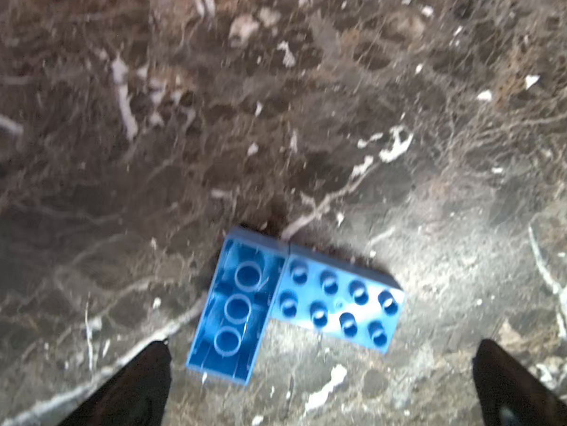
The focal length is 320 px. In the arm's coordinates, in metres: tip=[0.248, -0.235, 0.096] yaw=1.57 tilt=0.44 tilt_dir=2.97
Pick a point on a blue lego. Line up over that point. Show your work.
Blue lego: pixel (253, 255)
Spot straight below the gripper: (305, 282)
Offset right in the picture ≈ -0.025 m
Offset up in the picture ≈ 0.012 m
Picture right, in the arm's axes = (cos(yaw), sin(yaw)) = (cos(1.57), sin(1.57)) = (0.001, 1.000)
Picture up, in the arm's axes = (-sin(yaw), cos(yaw)) = (-1.000, 0.001)
Move = offset right × picture right + offset up × picture up = -0.025 × (0.001, 1.000) + 0.012 × (-1.000, 0.001) = (-0.012, -0.025) m
Goal = tip + move = (0.248, -0.235) + (-0.012, -0.025) = (0.236, -0.260) m
Distance to move = √((-0.012)² + (-0.025)²) = 0.028 m
Lined up before the move (within 0.02 m)? 0.028 ≥ 0.02, so no
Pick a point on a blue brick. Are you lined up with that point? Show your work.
Blue brick: pixel (338, 298)
Spot straight below the gripper: (305, 282)
Offset right in the picture ≈ 0.017 m
Offset up in the picture ≈ -0.009 m
Picture right, in the arm's axes = (cos(yaw), sin(yaw)) = (cos(1.57), sin(1.57)) = (0.001, 1.000)
Picture up, in the arm's axes = (-sin(yaw), cos(yaw)) = (-1.000, 0.001)
Move = offset right × picture right + offset up × picture up = 0.017 × (0.001, 1.000) + (-0.009) × (-1.000, 0.001) = (0.009, 0.017) m
Goal = tip + move = (0.248, -0.235) + (0.009, 0.017) = (0.257, -0.218) m
Distance to move = √(0.009² + 0.017²) = 0.019 m
Lined up (within 0.02 m)? 0.019 < 0.02, so yes
